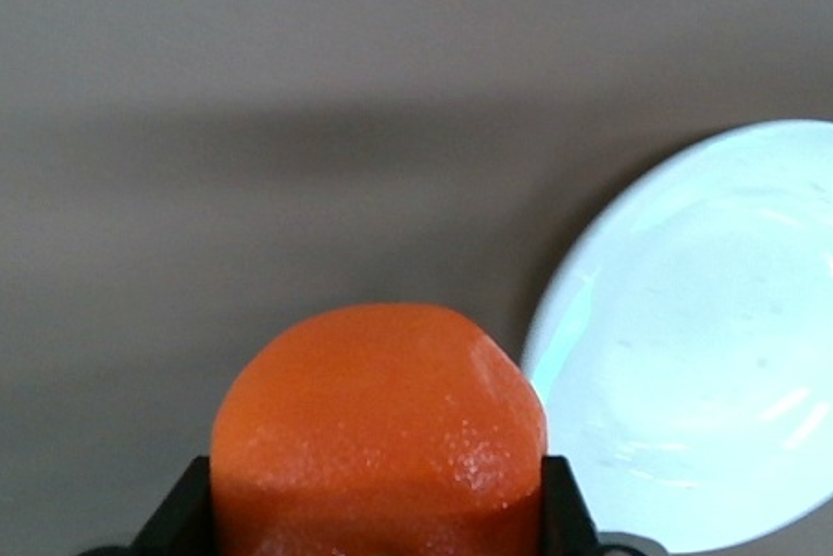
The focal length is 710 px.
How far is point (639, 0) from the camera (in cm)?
28.8
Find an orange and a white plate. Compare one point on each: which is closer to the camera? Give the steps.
Orange: pixel (378, 439), depth ≈ 12.7 cm
White plate: pixel (738, 336), depth ≈ 35.5 cm
Compare the depths: 12.7 < 35.5
Closer to the camera: orange
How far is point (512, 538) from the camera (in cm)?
13.1
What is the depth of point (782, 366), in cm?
36.7
